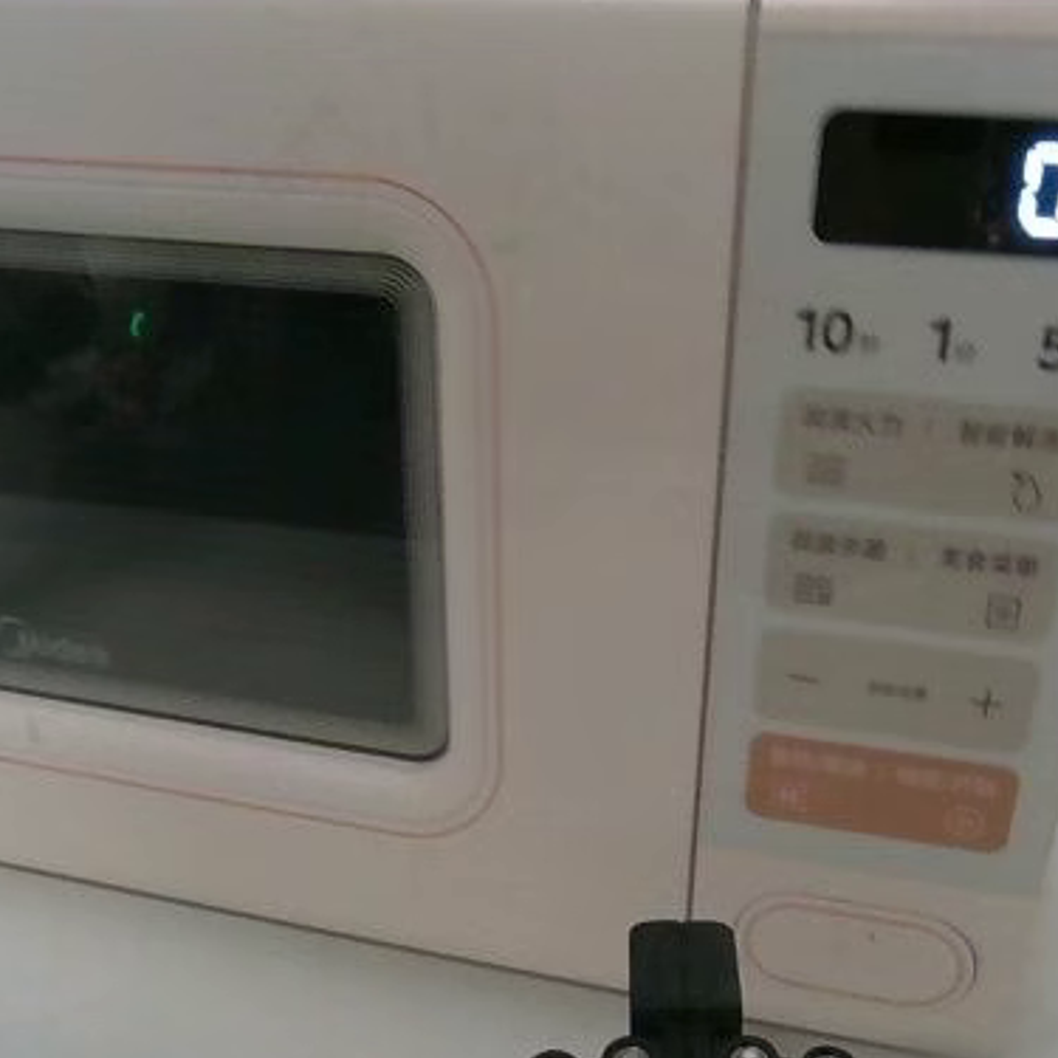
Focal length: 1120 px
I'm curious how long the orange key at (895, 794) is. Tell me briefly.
I'd say 6 centimetres.
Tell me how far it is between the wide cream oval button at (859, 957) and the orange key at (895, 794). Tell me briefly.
The distance is about 5 centimetres.
